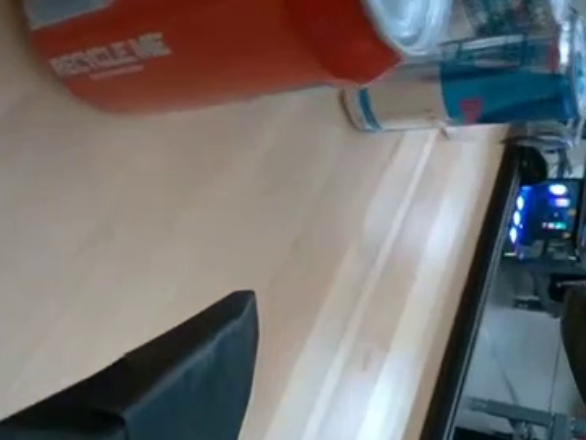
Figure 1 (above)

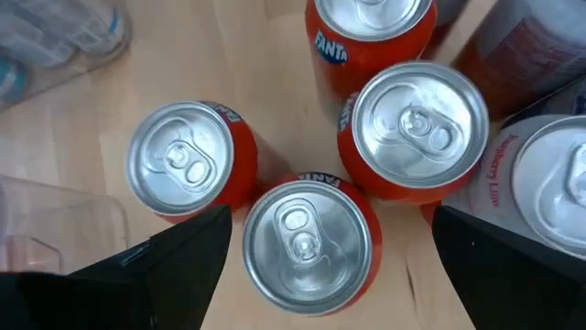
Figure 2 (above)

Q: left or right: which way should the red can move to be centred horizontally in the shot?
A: Right.
